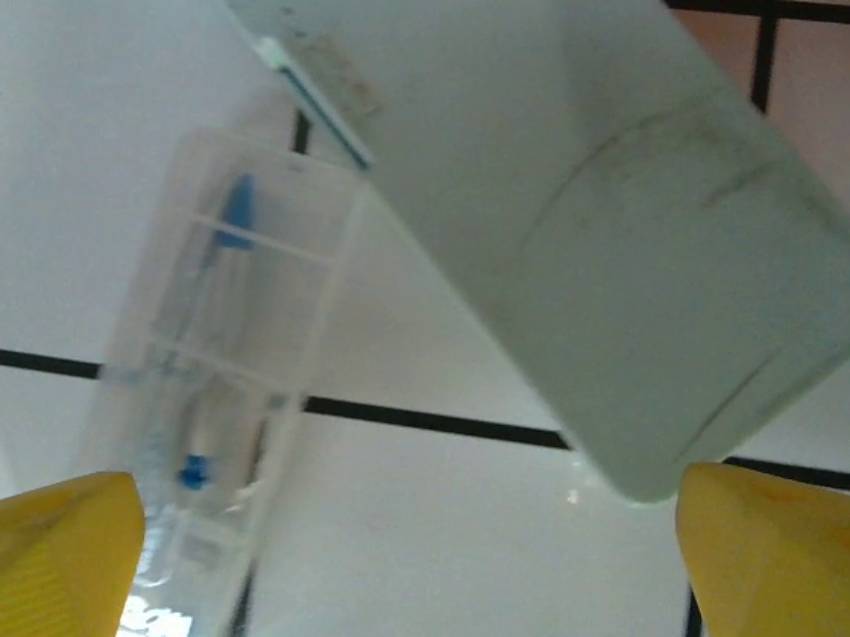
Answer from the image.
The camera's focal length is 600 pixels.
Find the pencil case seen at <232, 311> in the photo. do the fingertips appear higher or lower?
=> Lower.
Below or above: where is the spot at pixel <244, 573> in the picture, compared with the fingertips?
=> Below.
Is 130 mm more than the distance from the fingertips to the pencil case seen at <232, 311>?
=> Yes.
